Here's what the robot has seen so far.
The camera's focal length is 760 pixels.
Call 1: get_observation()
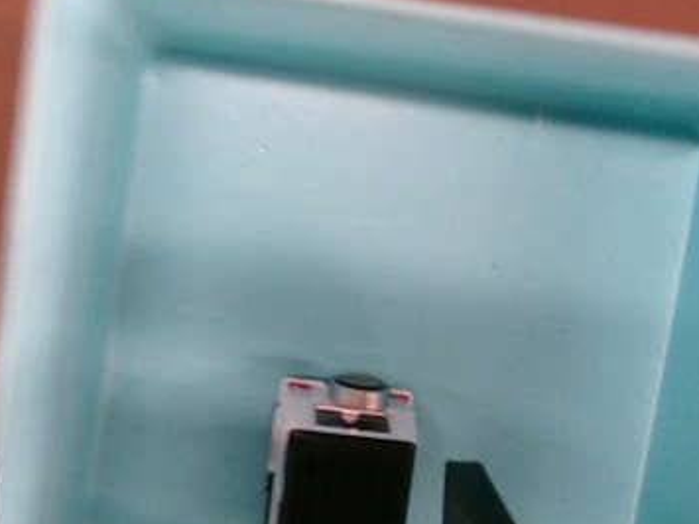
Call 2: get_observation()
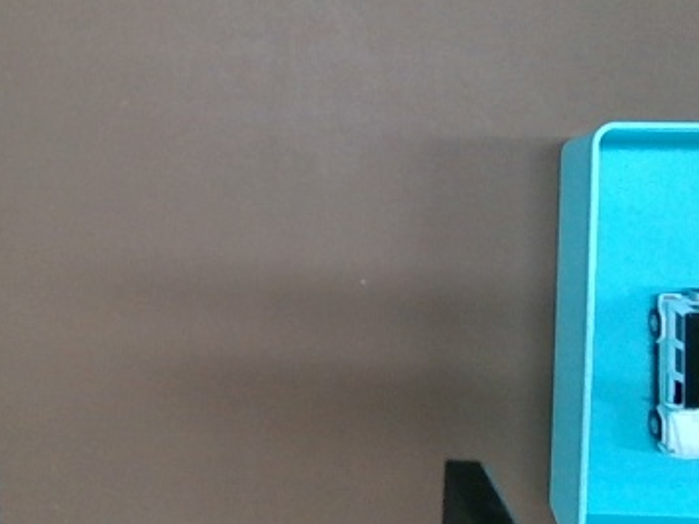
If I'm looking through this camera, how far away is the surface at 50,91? Approx. 0.589 meters.
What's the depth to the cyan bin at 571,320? Approx. 0.563 meters.
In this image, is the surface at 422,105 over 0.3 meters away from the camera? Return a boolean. True
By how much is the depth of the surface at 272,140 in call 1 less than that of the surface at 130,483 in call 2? 0.339 meters.
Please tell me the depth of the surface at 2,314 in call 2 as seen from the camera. Approx. 0.613 meters.
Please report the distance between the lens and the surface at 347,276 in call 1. Approx. 0.305 meters.
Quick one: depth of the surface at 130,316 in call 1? Approx. 0.299 meters.
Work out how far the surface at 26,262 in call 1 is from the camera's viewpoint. Approx. 0.206 meters.
